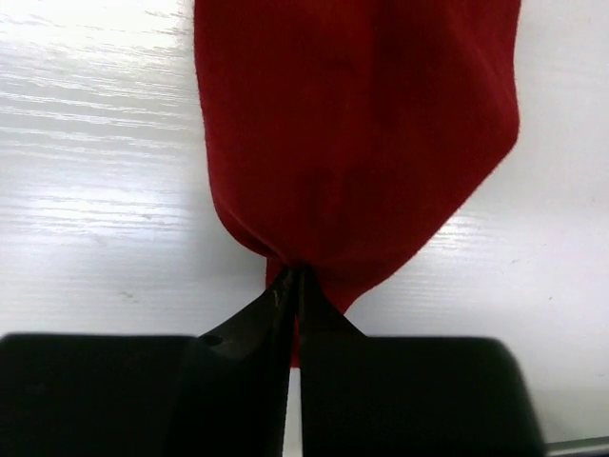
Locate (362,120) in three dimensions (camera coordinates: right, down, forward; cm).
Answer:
(1.7, -3.6, 12.6)

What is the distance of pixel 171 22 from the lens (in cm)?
11.2

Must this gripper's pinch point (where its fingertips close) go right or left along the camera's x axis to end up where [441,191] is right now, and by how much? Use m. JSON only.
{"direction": "right", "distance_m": 0.054}

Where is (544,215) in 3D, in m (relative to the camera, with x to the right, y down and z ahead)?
(0.107, -0.005, 0.171)

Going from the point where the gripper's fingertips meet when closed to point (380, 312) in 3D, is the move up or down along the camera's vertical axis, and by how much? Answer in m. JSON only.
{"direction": "down", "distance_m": 0.022}

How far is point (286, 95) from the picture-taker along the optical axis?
119 mm

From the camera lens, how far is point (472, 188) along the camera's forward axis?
0.143 meters

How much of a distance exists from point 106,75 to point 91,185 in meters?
0.037

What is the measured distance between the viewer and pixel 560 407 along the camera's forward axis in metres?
0.240

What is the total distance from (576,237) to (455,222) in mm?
69

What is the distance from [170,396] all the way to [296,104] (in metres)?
0.105

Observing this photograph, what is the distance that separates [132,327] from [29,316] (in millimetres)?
38

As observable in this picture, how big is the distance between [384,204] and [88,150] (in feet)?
0.340

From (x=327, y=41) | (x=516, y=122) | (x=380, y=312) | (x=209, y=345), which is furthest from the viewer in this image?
(x=380, y=312)

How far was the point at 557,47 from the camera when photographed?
0.138 m

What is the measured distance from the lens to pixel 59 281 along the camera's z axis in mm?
139

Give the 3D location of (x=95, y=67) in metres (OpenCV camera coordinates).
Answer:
(-0.066, -0.048, 0.113)

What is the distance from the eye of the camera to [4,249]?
5.14 inches

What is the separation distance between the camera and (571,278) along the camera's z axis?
7.55 inches

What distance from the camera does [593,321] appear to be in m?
0.210

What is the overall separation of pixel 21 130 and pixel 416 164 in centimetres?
13.0

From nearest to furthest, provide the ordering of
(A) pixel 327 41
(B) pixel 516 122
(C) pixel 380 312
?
(A) pixel 327 41 < (B) pixel 516 122 < (C) pixel 380 312

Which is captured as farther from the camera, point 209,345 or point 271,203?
point 271,203

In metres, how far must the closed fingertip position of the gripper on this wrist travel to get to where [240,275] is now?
0.024

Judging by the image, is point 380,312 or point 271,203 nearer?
point 271,203

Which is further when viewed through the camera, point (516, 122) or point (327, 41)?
point (516, 122)

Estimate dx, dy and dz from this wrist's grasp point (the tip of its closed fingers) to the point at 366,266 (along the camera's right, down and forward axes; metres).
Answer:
(0.028, -0.003, 0.004)
